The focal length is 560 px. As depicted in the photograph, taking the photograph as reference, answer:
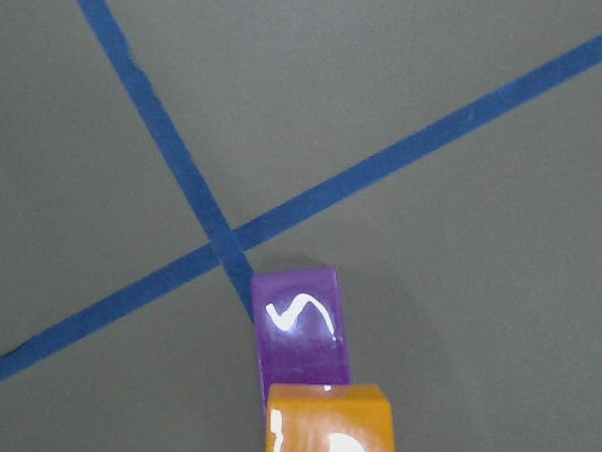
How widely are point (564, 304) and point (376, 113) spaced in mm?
105

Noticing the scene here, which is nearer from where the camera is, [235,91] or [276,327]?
[276,327]

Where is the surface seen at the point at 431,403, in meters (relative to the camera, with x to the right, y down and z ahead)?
(0.051, 0.070, 0.219)

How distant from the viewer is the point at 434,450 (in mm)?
218

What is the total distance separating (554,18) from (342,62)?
85 mm

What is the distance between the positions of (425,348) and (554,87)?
0.376ft

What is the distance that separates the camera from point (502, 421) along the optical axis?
21.9 cm

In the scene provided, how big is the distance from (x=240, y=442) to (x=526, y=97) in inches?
6.98

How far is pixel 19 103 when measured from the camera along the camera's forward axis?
222 mm

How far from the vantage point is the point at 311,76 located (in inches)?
8.80

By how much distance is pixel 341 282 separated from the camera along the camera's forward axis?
221 mm

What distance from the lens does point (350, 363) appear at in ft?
0.720

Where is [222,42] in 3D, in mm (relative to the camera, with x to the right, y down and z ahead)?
(-32, -73, 224)

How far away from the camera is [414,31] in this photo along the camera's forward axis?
22.5 cm

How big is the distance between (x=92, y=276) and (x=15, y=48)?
97mm

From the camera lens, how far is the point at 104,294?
219 millimetres

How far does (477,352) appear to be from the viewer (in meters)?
0.220

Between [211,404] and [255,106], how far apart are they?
0.393 ft

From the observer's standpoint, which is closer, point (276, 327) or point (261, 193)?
point (276, 327)

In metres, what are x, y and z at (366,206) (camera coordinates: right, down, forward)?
(0.026, -0.008, 0.222)
